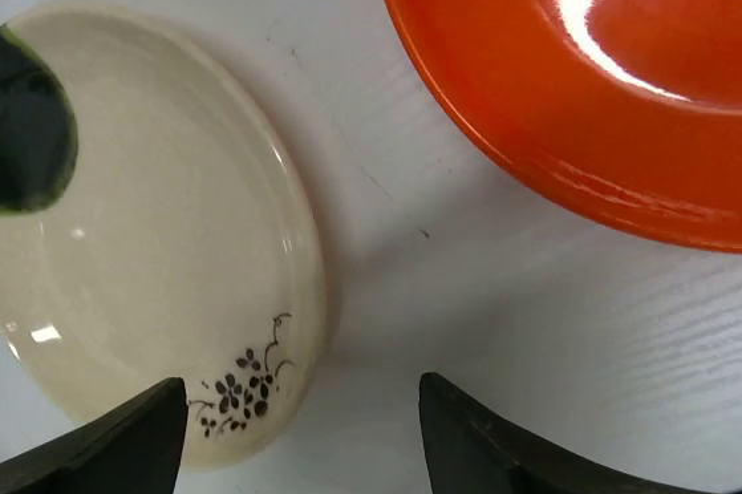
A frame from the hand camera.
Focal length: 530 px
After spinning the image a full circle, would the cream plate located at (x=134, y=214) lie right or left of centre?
left
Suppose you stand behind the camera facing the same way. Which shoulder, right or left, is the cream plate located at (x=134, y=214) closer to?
left
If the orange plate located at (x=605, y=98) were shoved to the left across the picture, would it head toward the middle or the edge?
the middle
